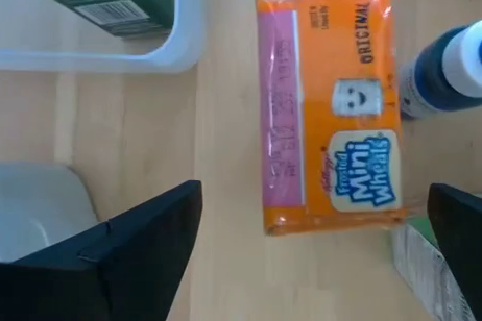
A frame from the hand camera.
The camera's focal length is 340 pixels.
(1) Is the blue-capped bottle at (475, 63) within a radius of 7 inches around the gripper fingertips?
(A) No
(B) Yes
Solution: (B)
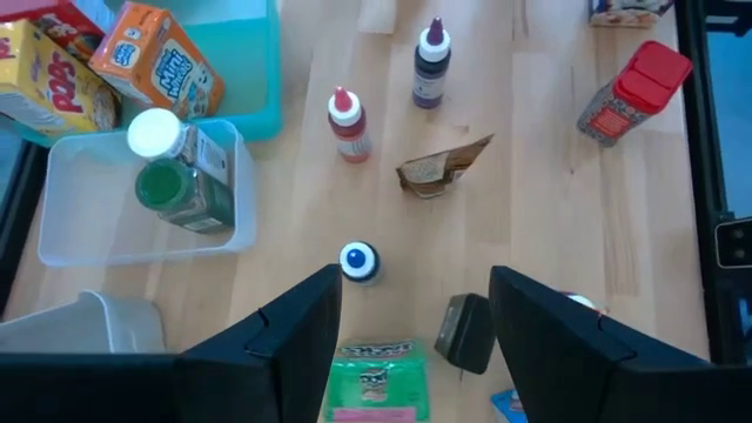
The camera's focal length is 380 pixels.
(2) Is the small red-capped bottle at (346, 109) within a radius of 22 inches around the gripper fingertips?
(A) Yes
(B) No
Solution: (A)
